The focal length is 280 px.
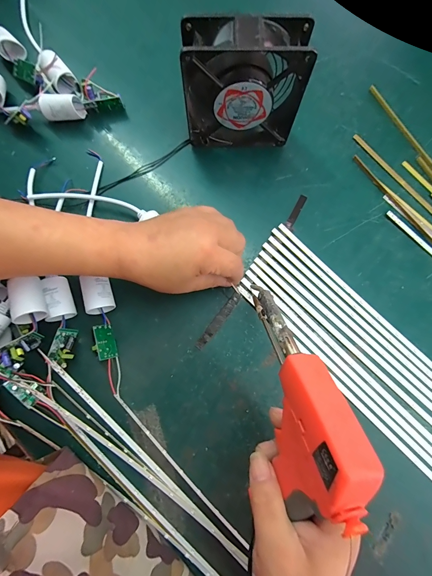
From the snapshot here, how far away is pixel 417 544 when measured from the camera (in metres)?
0.271

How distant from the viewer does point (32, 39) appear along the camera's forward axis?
37.6 cm

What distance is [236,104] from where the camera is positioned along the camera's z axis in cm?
29.3

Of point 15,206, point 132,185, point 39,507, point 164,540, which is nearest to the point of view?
point 39,507

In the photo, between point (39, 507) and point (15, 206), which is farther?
point (15, 206)

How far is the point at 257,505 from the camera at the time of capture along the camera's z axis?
0.634ft

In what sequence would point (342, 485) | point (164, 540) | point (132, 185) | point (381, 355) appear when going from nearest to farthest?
point (342, 485), point (164, 540), point (381, 355), point (132, 185)

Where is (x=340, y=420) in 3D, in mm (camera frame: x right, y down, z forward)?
(73, 77, 162)

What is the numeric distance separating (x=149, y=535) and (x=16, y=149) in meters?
0.456

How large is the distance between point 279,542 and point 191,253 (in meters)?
0.210

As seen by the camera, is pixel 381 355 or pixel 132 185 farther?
pixel 132 185

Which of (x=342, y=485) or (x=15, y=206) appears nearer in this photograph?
(x=342, y=485)

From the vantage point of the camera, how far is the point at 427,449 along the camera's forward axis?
0.284m

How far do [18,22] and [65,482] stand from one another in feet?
1.857

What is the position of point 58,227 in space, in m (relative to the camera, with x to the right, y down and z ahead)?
(-0.128, -0.049, 0.227)

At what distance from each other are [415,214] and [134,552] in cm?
44.8

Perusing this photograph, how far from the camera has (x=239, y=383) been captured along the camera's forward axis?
0.298 m

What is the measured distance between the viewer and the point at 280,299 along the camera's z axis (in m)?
0.316

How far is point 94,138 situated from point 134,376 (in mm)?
301

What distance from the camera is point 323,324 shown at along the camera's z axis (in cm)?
31.1

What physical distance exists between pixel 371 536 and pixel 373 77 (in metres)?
0.545

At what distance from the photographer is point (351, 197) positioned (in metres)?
0.345

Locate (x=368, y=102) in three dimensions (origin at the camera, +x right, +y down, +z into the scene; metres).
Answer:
(0.204, -0.248, 0.372)
